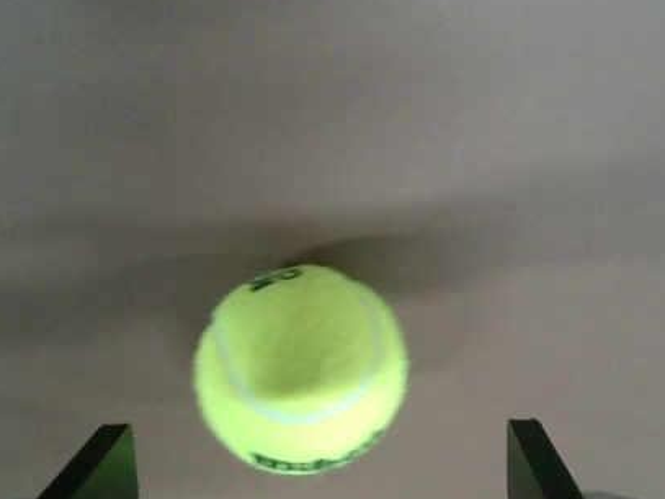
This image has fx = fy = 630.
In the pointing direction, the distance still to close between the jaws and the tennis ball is 0.024m.
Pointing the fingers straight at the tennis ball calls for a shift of 0.008m to the left and 0.009m up.
